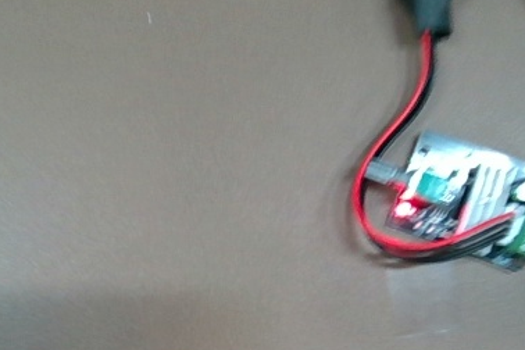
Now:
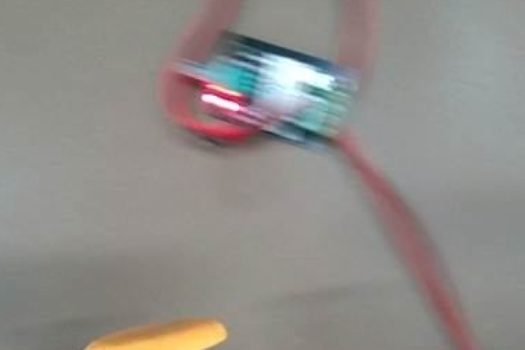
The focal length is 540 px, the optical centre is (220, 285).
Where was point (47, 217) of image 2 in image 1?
[185, 328]
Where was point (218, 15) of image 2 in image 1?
[412, 110]
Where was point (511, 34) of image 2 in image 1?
out of view
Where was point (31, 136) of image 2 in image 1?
[175, 232]
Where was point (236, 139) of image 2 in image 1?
[425, 256]
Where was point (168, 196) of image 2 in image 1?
[333, 314]
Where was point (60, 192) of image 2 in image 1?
[203, 300]
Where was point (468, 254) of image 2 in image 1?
out of view
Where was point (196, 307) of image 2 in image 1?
out of view
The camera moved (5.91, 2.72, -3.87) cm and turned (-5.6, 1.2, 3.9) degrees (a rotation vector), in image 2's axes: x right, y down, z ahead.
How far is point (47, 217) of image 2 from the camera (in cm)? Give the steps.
In image 1: (185, 328)
Lens distortion: small
Without the rotation = (185, 328) rotated by (5.6, -1.2, -3.9) degrees = (175, 278)
Parallax in x = 175 − 47 = 128 px
Pixels from centre = 175 − 220 = -45 px
Depth = (focal length × move right − pixels from centre × move ahead) / parallax = (540 × 5.91 − (-45) × (-3.87)) / 128 = (3191.4 − 174.15) / 128 = 3017.25 / 128 = 23.6 cm
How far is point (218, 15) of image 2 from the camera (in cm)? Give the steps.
In image 1: (412, 110)
Lens distortion: small
Without the rotation = (412, 110) rotated by (5.6, -1.2, -3.9) degrees = (392, 38)
Parallax in x = 392 − 218 = 174 px
Pixels from centre = 392 − 220 = 172 px
Depth = (focal length × move right − pixels from centre × move ahead) / parallax = (540 × 5.91 − 172 × (-3.87)) / 174 = (3191.4 − (-665.64)) / 174 = 3857.04 / 174 = 22.2 cm
